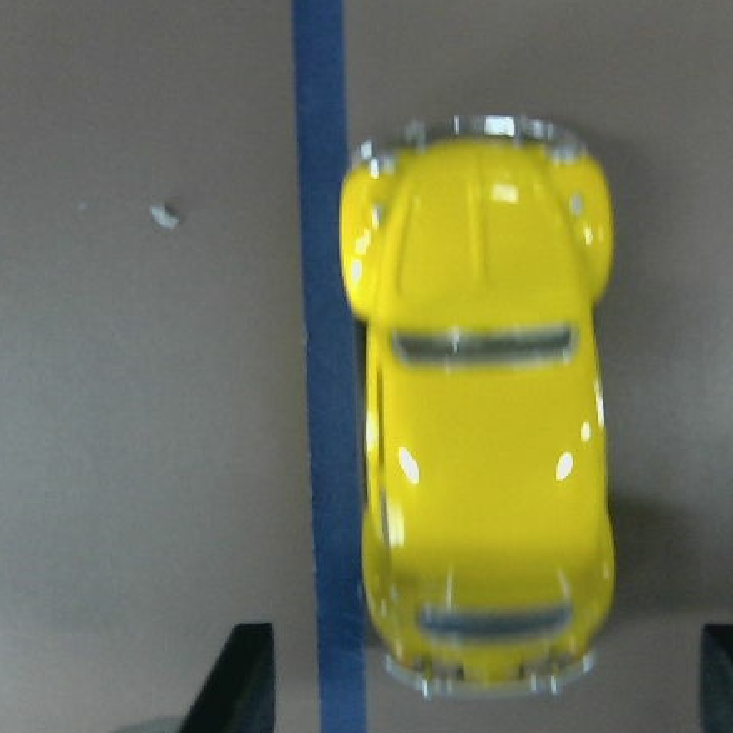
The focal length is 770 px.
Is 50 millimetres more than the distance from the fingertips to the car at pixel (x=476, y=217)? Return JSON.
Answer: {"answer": false}
